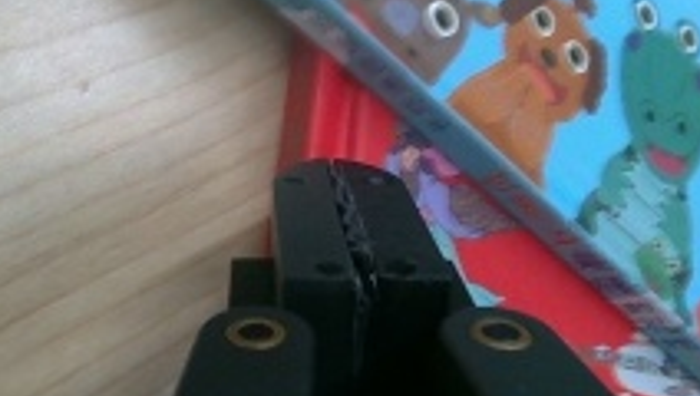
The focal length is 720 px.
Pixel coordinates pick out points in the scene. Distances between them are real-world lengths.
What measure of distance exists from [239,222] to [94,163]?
2.6cm

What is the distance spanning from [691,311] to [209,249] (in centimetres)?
9.6

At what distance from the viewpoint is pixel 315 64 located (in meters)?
0.12

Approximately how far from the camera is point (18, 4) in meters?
0.10

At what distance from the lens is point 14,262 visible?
0.316 feet

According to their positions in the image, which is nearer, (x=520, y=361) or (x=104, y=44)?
(x=520, y=361)

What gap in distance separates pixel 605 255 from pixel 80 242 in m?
0.09

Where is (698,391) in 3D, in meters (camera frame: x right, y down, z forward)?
(0.073, 0.041, 0.161)

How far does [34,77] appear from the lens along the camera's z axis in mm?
102

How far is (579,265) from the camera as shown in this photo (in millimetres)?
140

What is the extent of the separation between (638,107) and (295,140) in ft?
0.24

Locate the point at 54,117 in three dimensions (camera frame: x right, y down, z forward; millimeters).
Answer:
(-44, -12, 103)

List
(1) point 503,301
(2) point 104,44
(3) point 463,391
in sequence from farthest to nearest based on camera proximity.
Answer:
(1) point 503,301
(2) point 104,44
(3) point 463,391

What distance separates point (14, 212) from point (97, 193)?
1.2cm

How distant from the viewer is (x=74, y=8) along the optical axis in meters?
0.11

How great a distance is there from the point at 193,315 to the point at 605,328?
83 mm

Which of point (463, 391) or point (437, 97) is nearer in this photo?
point (463, 391)

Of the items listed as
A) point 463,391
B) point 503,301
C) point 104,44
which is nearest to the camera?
point 463,391

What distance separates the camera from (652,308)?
144 mm

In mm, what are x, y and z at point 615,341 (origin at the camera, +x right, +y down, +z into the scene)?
(52, 28, 148)

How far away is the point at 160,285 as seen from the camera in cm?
10.8

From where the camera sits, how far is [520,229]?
0.14m
